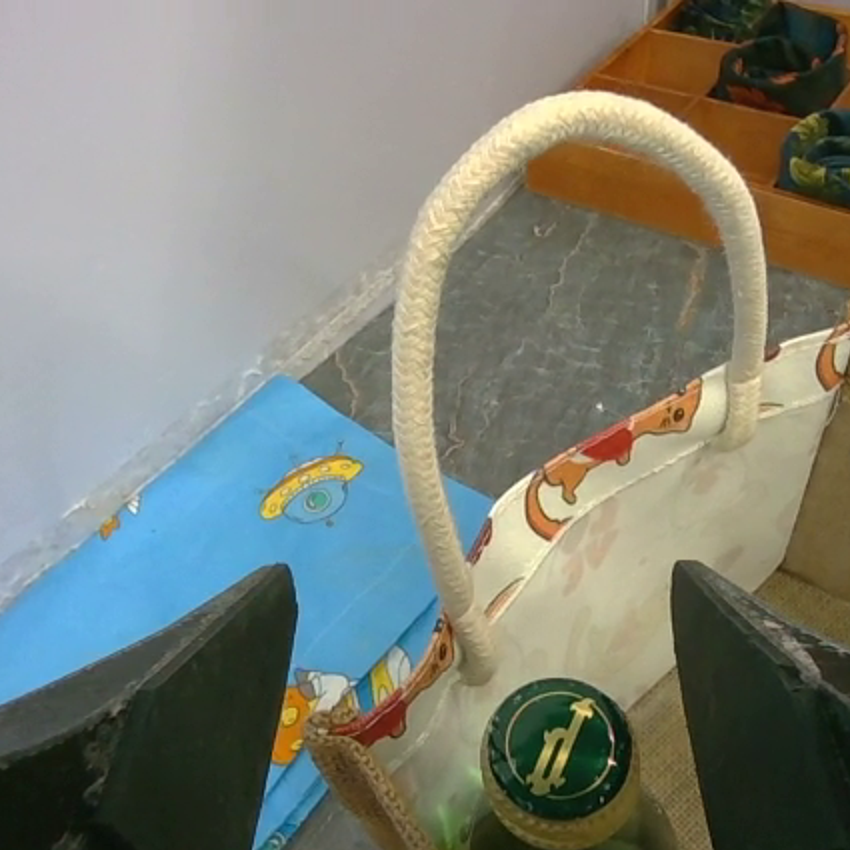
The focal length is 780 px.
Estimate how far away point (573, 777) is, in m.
0.129
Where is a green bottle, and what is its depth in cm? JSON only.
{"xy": [567, 849], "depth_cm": 13.4}
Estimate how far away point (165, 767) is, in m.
0.090
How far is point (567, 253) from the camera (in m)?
0.519
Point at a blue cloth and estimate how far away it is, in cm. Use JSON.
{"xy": [291, 485], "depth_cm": 40.4}
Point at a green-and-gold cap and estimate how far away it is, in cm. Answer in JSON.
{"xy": [557, 751], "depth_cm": 13.1}
